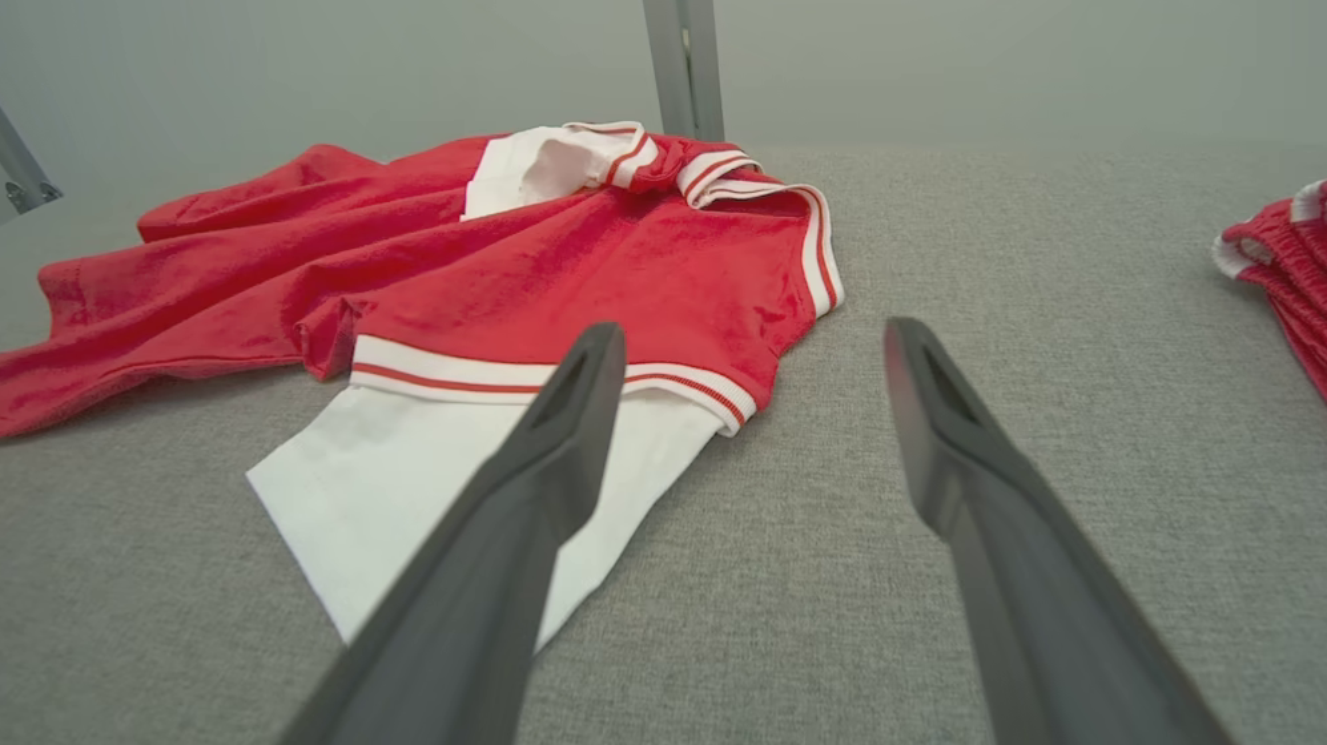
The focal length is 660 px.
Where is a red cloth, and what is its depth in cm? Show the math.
Pixel: (337, 274)
Opposite edges: (40, 284), (835, 275)
Apparent span = sqrt((835 - 40)**2 + (284 - 275)**2) = 795 px
True span ~ 36.7 cm
Distance = focal length * true span / apparent span = 660 * 36.7 / 795 = 30.5 cm
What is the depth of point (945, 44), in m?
0.702
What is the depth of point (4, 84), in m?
0.867
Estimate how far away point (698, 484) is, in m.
0.218
